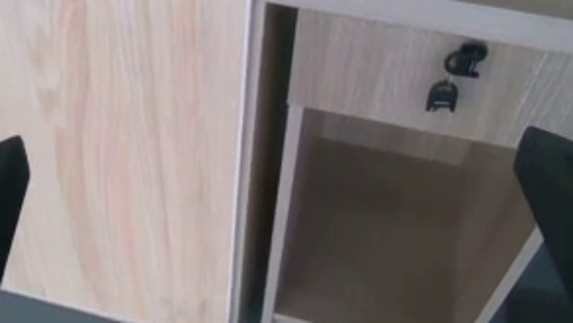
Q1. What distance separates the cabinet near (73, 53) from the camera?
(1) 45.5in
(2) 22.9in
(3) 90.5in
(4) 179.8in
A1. (2) 22.9in

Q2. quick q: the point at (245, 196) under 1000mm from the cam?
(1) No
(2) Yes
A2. (2) Yes

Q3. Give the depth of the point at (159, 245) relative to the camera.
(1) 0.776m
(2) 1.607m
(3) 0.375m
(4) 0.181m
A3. (1) 0.776m

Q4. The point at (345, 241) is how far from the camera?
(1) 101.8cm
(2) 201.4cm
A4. (1) 101.8cm

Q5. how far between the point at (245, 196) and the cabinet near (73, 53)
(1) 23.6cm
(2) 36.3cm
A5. (1) 23.6cm

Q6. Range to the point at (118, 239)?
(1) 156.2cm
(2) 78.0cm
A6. (2) 78.0cm

